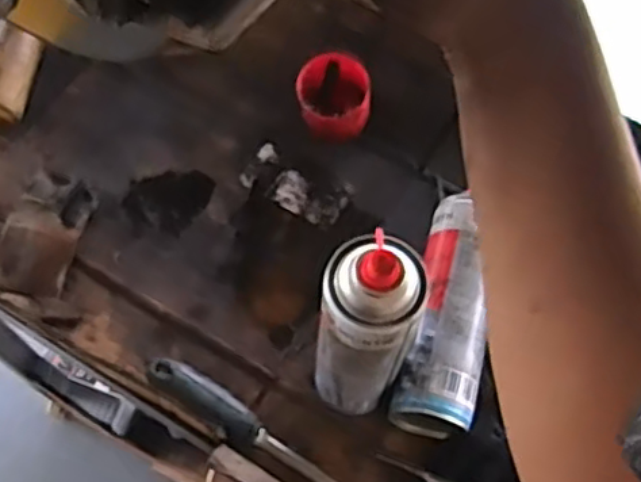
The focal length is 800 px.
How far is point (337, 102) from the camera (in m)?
0.714
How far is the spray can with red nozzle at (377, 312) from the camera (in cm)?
56.5
